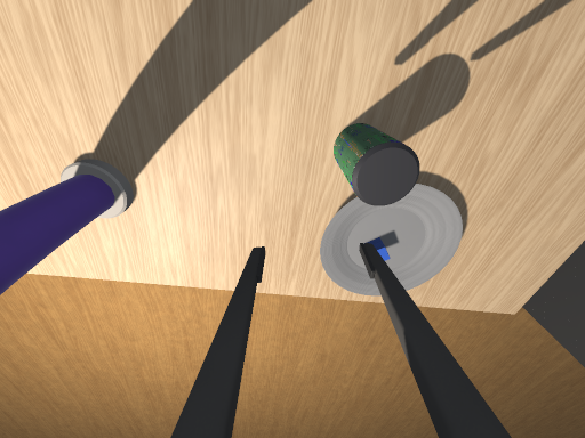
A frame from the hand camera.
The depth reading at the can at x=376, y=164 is 8.7 in.
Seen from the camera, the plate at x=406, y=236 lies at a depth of 16.0 in.
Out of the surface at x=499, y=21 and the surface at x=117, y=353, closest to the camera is the surface at x=499, y=21.
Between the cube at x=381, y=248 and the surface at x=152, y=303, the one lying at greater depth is the surface at x=152, y=303.
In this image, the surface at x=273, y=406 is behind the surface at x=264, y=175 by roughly 76.4 in.
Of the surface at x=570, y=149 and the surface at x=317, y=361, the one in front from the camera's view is the surface at x=570, y=149.
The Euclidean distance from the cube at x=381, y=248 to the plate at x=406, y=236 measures 2.3 in.
